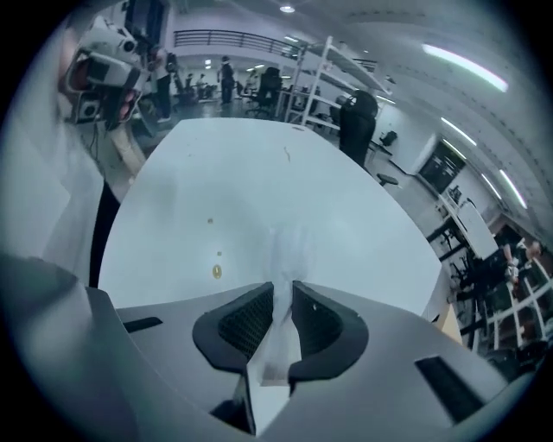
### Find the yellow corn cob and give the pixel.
not in the image

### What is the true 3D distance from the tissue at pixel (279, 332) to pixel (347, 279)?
approximately 95 mm

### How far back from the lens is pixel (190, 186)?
approximately 172 mm

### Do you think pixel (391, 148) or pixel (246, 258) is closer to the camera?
pixel (246, 258)

